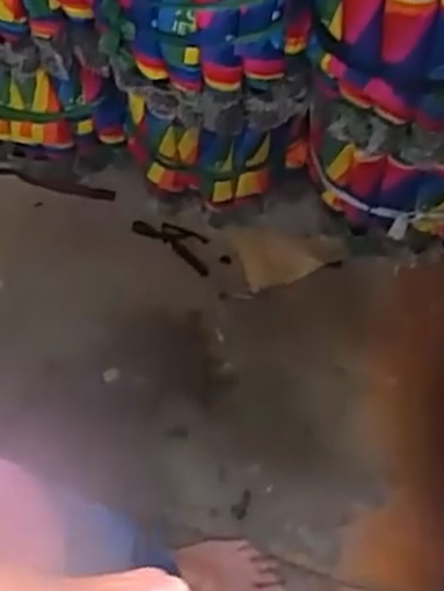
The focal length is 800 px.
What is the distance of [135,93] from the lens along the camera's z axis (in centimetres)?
108.1

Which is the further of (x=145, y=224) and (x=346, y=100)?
(x=145, y=224)

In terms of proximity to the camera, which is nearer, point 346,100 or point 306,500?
point 346,100

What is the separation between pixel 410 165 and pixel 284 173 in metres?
0.261

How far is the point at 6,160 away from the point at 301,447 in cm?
70.4

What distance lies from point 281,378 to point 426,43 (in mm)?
595

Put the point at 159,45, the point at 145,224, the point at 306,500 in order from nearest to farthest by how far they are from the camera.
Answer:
1. the point at 159,45
2. the point at 306,500
3. the point at 145,224

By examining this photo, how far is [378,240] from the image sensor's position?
1.265 meters

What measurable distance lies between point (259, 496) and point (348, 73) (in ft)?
1.966

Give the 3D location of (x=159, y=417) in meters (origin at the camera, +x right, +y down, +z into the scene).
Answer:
(-0.091, 0.175, 1.223)

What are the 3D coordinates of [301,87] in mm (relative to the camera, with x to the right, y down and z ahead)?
(107, -277, 1033)

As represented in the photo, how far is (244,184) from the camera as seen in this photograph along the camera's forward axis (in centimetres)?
118.7

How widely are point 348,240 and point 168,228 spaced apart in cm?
29.7

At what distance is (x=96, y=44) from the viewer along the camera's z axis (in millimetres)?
1071

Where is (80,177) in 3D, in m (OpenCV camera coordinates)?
(-0.244, -0.206, 1.380)

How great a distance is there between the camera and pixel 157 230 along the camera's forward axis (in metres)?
1.330

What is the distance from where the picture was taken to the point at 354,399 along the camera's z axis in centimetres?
119.8

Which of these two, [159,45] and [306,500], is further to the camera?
[306,500]

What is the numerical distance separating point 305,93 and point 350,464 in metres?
0.523

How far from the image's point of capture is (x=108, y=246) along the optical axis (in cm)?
133.6

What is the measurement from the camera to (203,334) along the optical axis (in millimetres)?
1263

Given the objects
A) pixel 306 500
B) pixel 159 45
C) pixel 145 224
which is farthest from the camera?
pixel 145 224

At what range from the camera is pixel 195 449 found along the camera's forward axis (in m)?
1.200
